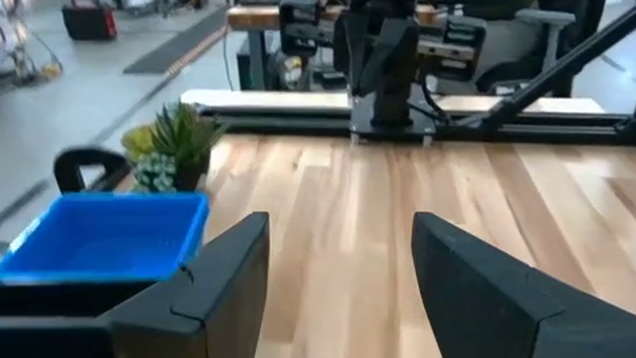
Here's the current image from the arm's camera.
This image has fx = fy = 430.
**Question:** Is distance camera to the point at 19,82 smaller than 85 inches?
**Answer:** no

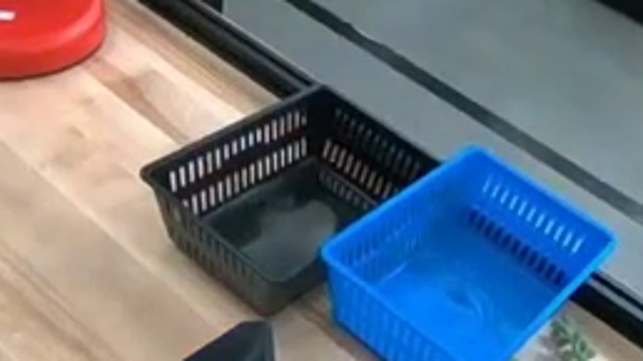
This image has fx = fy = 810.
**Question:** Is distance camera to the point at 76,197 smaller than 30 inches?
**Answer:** yes

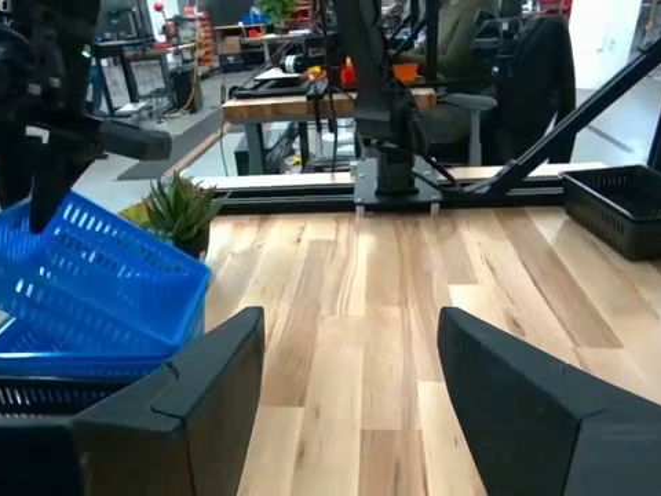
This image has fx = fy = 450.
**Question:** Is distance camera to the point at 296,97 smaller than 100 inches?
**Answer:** yes

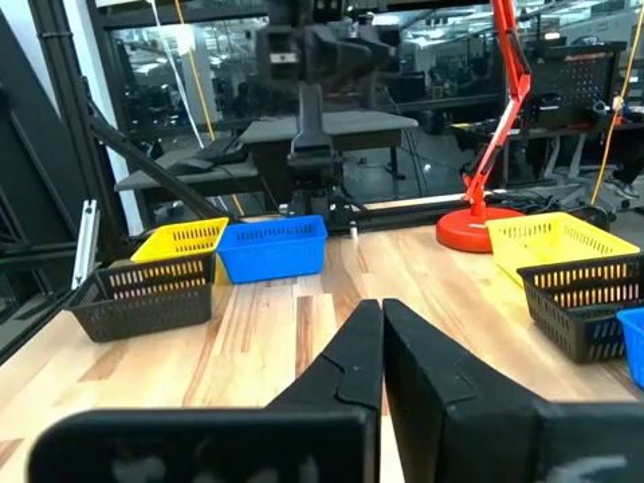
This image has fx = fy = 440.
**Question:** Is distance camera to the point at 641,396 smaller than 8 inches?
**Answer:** no

